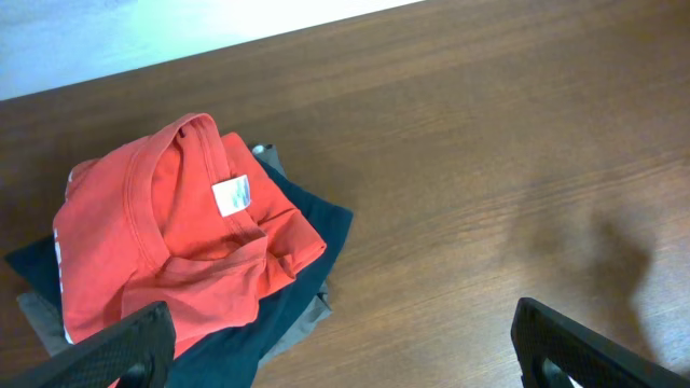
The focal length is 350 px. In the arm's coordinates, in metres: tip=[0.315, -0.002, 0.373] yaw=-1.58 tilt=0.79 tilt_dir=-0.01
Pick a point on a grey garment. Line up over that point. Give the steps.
Grey garment: pixel (313, 316)
Going straight down, the gripper lands at: (340, 316)
Gap right in the picture ≈ -0.034 m
Gap up in the picture ≈ 0.001 m
Picture right, in the arm's axes = (cos(yaw), sin(yaw)) = (cos(-1.58), sin(-1.58)) = (-0.009, -1.000)
Picture up, in the arm's axes = (-sin(yaw), cos(yaw)) = (1.000, -0.009)
Move = gap right × picture right + gap up × picture up = -0.034 × (-0.009, -1.000) + 0.001 × (1.000, -0.009) = (0.001, 0.034) m
Goal = tip + move = (0.315, -0.002) + (0.001, 0.034) = (0.316, 0.032) m
Length of the move = √(0.001² + 0.034²) = 0.034 m
Already lined up (within 0.02 m)? 0.034 ≥ 0.02, so no
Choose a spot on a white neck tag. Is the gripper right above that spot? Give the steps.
White neck tag: pixel (233, 196)
Going straight down, the gripper lands at: (340, 316)
Gap right in the picture ≈ -0.113 m
Gap up in the picture ≈ 0.115 m
Picture right, in the arm's axes = (cos(yaw), sin(yaw)) = (cos(-1.58), sin(-1.58)) = (-0.009, -1.000)
Picture up, in the arm's axes = (-sin(yaw), cos(yaw)) = (1.000, -0.009)
Move = gap right × picture right + gap up × picture up = -0.113 × (-0.009, -1.000) + 0.115 × (1.000, -0.009) = (0.116, 0.112) m
Goal = tip + move = (0.315, -0.002) + (0.116, 0.112) = (0.431, 0.110) m
Length of the move = √(0.116² + 0.112²) = 0.161 m
Lined up (within 0.02 m)? 0.161 ≥ 0.02, so no
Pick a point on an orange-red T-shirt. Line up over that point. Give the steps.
Orange-red T-shirt: pixel (151, 248)
Going straight down, the gripper lands at: (340, 316)
Gap right in the picture ≈ -0.178 m
Gap up in the picture ≈ 0.057 m
Picture right, in the arm's axes = (cos(yaw), sin(yaw)) = (cos(-1.58), sin(-1.58)) = (-0.009, -1.000)
Picture up, in the arm's axes = (-sin(yaw), cos(yaw)) = (1.000, -0.009)
Move = gap right × picture right + gap up × picture up = -0.178 × (-0.009, -1.000) + 0.057 × (1.000, -0.009) = (0.059, 0.177) m
Goal = tip + move = (0.315, -0.002) + (0.059, 0.177) = (0.374, 0.175) m
Length of the move = √(0.059² + 0.177²) = 0.187 m
Already lined up (within 0.02 m)? 0.187 ≥ 0.02, so no
